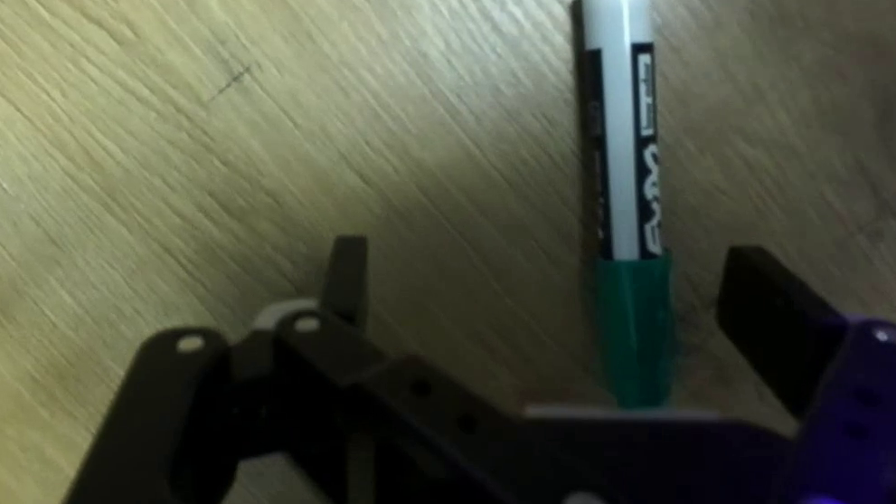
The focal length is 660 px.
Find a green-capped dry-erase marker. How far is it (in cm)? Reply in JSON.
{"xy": [628, 175], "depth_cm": 18.9}
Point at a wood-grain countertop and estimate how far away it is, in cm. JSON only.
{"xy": [183, 129], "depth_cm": 20.8}
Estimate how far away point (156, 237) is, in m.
0.213
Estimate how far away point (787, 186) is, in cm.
19.6
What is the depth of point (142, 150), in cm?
20.9
